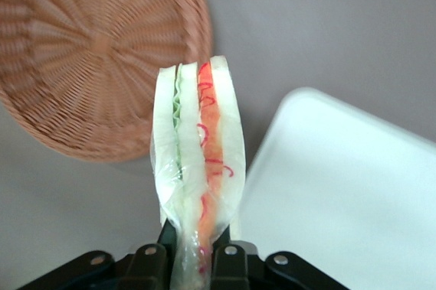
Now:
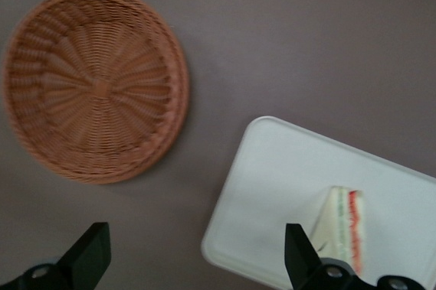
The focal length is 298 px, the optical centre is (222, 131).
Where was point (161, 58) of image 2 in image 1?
[176, 7]
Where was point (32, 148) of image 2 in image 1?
[19, 114]
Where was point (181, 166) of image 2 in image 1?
hidden
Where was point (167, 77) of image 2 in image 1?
[183, 33]
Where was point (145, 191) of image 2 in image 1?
hidden
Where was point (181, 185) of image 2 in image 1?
hidden
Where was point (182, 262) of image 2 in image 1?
hidden
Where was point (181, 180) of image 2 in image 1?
hidden
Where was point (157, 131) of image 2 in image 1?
hidden
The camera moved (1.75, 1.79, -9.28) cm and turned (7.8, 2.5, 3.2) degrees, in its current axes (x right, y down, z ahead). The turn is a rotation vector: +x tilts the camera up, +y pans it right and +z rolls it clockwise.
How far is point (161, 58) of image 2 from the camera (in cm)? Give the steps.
Match in image 1: (176, 7)
Lens distortion: small
Without the rotation = (176, 7) rotated by (-7.8, -2.5, -3.2) degrees = (159, 54)
Parallax in y = 54 - 58 = -4 px, too small to triangulate
Estimated depth: about 47.5 cm
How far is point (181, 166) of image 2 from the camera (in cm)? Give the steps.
Match in image 1: hidden, so can't triangulate
Estimated depth: about 49.9 cm
